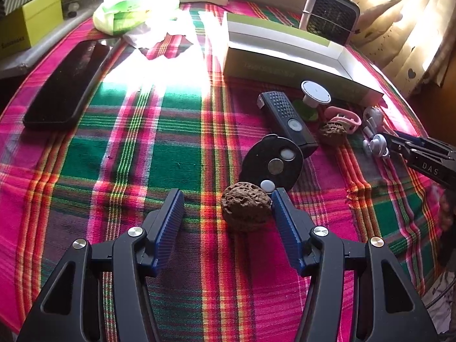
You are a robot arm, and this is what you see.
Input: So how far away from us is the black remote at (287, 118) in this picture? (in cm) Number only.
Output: 16.0
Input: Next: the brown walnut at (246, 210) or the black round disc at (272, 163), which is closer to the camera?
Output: brown walnut
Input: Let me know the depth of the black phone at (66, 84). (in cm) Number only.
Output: 15.4
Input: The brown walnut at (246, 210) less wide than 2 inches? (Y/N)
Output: Y
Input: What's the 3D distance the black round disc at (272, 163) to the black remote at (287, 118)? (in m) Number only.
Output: 0.046
